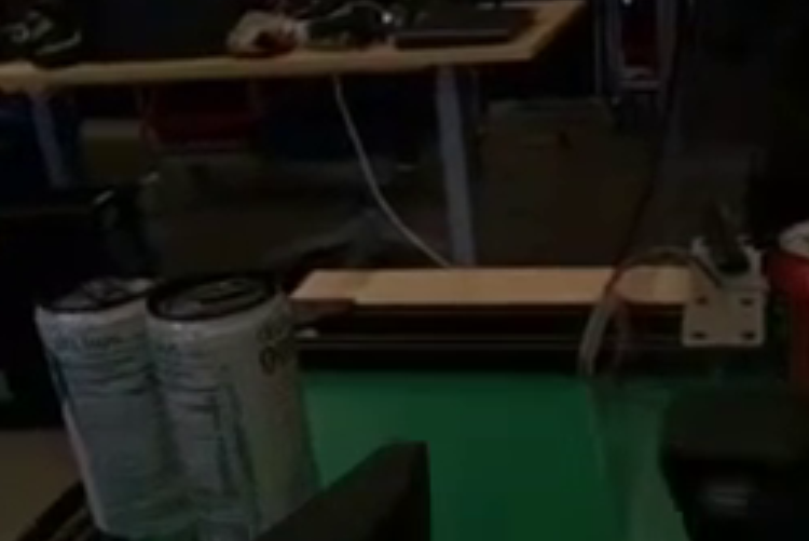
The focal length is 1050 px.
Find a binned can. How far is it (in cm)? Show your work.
Pixel: (224, 345)
Edges: (168, 429), (301, 402)
Size in the image = √((301 - 168)² + (429 - 402)²) = 136 px
Actual size ≈ 5.5 cm
Distance from the camera = focal length × actual size / size in the image = 1050 × 5.5 / 136 = 42.5 cm
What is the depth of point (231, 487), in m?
0.43
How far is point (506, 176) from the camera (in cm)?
361.9
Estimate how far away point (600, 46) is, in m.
3.38
